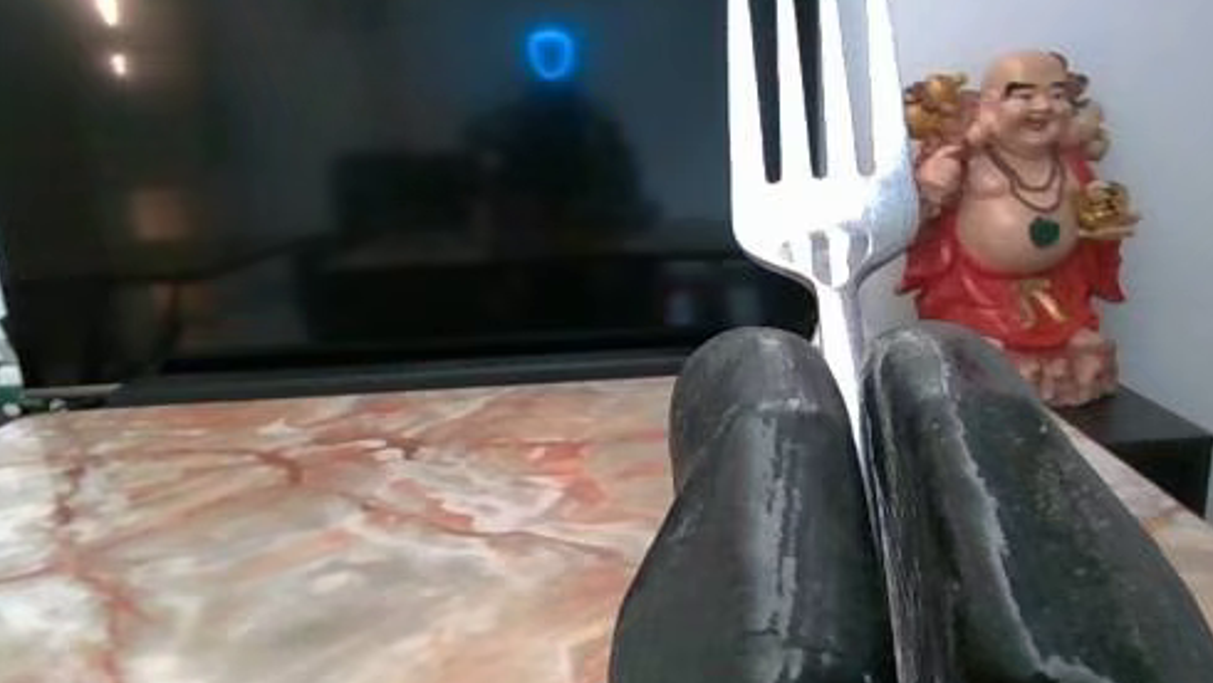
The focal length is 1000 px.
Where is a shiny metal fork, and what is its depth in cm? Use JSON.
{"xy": [828, 231], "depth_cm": 12.3}
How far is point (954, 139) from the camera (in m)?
1.291
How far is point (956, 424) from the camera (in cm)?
7.6
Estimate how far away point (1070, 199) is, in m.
1.302
